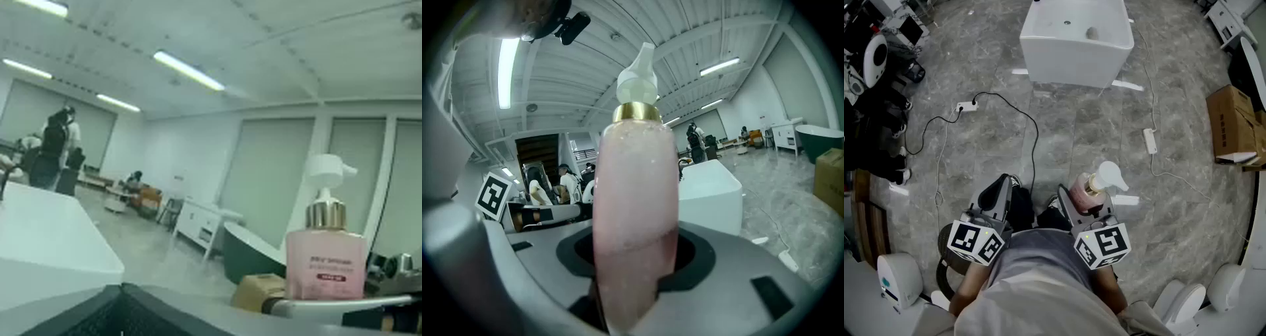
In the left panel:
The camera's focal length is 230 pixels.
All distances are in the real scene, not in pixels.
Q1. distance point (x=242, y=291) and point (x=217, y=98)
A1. Around 3.67 m, point to point.

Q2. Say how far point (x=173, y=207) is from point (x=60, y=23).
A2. Roughly 4.11 m in a straight line.

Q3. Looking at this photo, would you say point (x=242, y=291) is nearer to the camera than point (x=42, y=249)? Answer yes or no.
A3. no

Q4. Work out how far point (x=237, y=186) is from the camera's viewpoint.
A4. Close to 4.53 m.

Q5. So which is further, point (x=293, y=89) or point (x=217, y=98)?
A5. Point (x=217, y=98), I'd say.

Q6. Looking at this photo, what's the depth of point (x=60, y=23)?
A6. Approximately 2.78 m.

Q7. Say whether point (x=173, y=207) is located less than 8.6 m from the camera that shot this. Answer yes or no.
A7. yes

